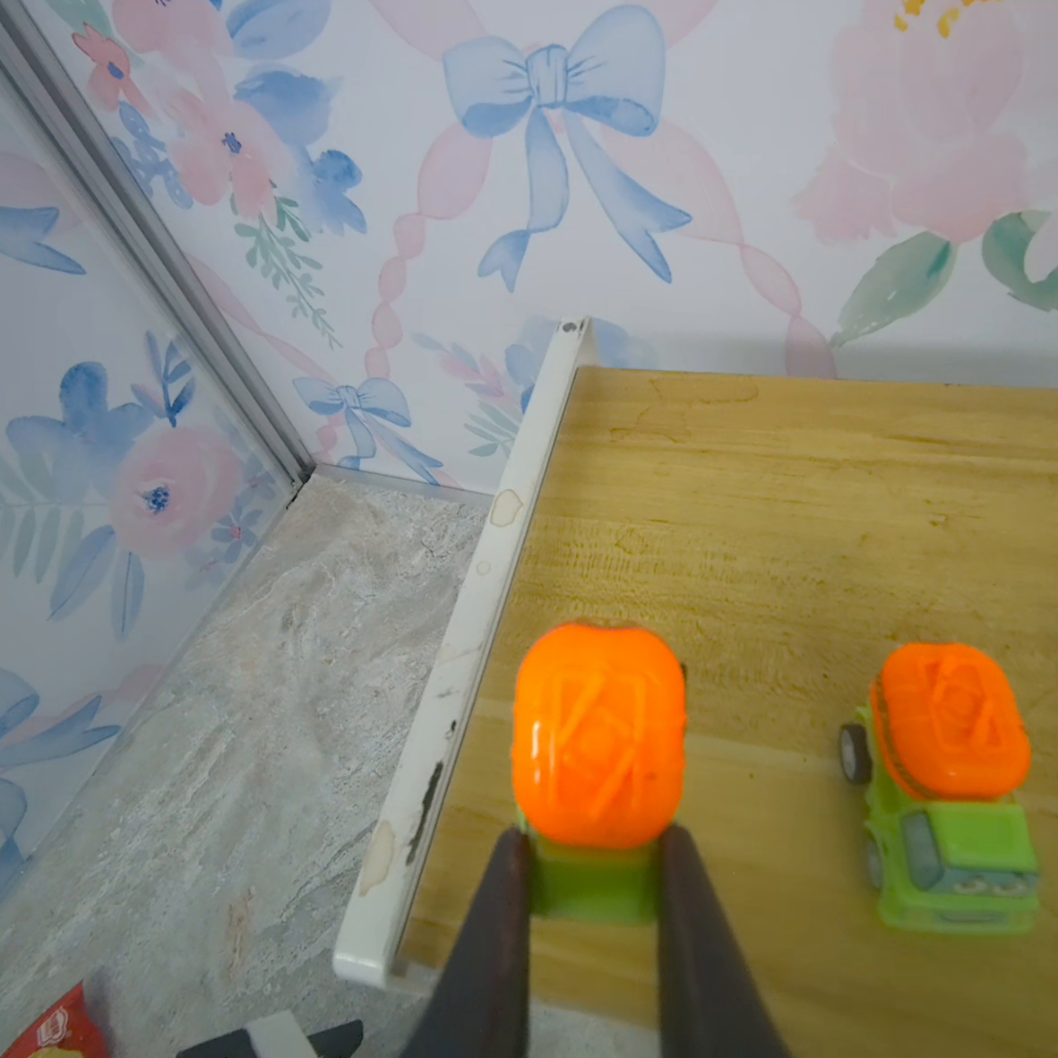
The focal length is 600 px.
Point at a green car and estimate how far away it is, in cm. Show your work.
Pixel: (950, 862)
Edges: (867, 837), (1009, 803)
Size in pixels = sqrt((1009 - 867)^2 + (837 - 803)^2) = 146 px
Actual size ≈ 2.9 cm
Distance from the camera = focal length * actual size / size in pixels = 600 * 2.9 / 146 = 11.9 cm
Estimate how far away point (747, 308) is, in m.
0.44
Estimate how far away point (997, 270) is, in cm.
36.8
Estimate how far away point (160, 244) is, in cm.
55.2
